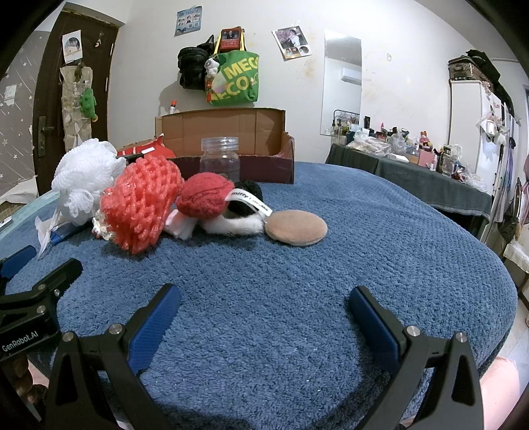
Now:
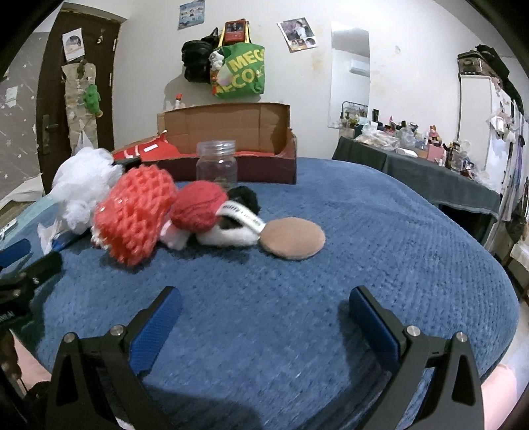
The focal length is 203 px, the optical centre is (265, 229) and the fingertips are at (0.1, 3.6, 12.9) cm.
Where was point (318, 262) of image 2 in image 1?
[322, 248]
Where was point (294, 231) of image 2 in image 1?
[298, 221]
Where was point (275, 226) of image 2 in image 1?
[279, 216]
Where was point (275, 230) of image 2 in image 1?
[280, 219]
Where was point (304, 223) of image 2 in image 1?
[306, 214]
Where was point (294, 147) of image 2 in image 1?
[292, 147]
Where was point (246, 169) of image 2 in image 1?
[245, 168]
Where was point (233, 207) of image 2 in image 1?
[241, 194]
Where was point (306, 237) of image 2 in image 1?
[310, 226]
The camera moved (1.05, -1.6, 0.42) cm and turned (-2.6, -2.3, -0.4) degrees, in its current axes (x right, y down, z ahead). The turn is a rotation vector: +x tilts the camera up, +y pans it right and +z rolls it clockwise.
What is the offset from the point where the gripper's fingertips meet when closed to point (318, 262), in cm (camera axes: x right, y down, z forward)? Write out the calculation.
Match in image 1: (322, 248)
Lens distortion: small
Corrected for the turn = (322, 248) rotated by (2.6, 2.3, 0.4) degrees = (331, 239)
Shift in y = 239 - 262 = -23 px
Pixels from centre = 239 - 229 = 10 px
Depth = (focal length × move down - pixels from centre × move ahead) / shift = (203 × (-1.6) - 10 × 0.42) / (-23) = (-324.8 - 4.2) / (-23) = -329 / (-23) = 14.3 cm
Right of the camera ≈ 3.9 cm
Down from the camera ≈ 2.4 cm
Offset = (right, down, depth) - fingertips = (3.9, 2.4, 14.3) - (0.1, 3.6, 12.9) = (3.8, -1.2, 1.4) cm
Is that point where the fingertips would close? no
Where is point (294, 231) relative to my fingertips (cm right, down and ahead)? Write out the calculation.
Match in image 1: (298, 221)
Lens distortion: small
Corrected for the turn = (298, 221) rotated by (2.6, 2.3, 0.4) degrees = (307, 212)
Shift in y = 212 - 231 = -19 px
Pixels from centre = 212 - 229 = -17 px
Depth = (focal length × move down - pixels from centre × move ahead) / shift = (203 × (-1.6) - (-17) × 0.42) / (-19) = (-324.8 - (-7.14)) / (-19) = -317.66 / (-19) = 16.7 cm
Right of the camera = (x - centre x) × depth / focal length = (294 - 265) × 16.7 / 203 = 2.4 cm
Down from the camera = (y - centre y) × depth / focal length = (231 - 229) × 16.7 / 203 = 0.2 cm
Offset = (right, down, depth) - fingertips = (2.4, 0.2, 16.7) - (0.1, 3.6, 12.9) = (2.3, -3.4, 3.8) cm
Is that point where the fingertips would close? no
